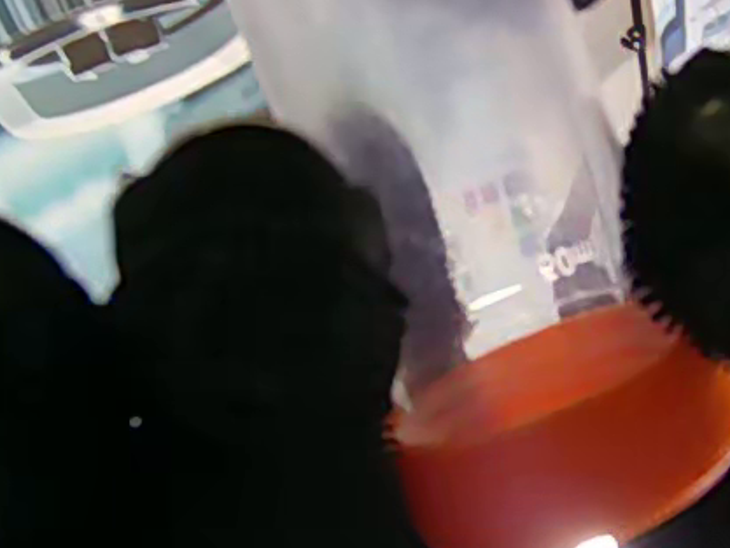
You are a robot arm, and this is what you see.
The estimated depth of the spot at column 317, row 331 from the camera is 86 mm.
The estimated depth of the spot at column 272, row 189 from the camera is 89 mm.
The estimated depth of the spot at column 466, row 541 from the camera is 98 mm.
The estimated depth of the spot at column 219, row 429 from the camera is 86 mm.
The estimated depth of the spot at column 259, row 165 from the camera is 91 mm.
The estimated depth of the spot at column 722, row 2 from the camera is 2280 mm.
